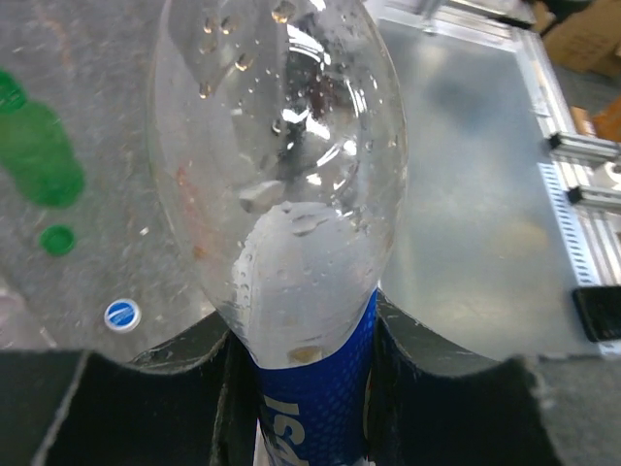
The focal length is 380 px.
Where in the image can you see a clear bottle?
(282, 175)

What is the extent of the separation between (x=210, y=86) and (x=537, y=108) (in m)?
0.841

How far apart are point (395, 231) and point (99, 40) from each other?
0.469 metres

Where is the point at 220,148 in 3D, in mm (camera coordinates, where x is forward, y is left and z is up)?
(65, 16, 15)

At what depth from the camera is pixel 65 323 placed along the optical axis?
362 mm

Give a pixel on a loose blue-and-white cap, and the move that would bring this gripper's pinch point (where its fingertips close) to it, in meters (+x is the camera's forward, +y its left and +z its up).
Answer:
[122, 315], offset (0.216, 0.185, -0.059)

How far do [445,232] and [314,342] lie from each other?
50.3cm

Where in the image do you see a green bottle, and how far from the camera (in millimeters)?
[39,156], 321 millimeters

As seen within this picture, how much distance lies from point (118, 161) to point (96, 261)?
124 mm

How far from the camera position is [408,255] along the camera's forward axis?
1.664 feet

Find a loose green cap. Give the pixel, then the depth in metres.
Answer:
(58,240), 0.386 metres

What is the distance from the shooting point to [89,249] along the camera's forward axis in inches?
15.53

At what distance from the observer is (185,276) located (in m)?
0.414

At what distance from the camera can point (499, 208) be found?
59.5 centimetres

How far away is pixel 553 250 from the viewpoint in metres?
0.593

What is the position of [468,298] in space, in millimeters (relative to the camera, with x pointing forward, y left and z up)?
(507, -203, -86)

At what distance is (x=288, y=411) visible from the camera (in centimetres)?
9.1

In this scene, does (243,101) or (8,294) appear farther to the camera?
(8,294)

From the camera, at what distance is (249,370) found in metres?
0.100

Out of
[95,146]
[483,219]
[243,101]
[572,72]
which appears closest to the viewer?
[243,101]

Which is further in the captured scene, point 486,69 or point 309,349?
point 486,69
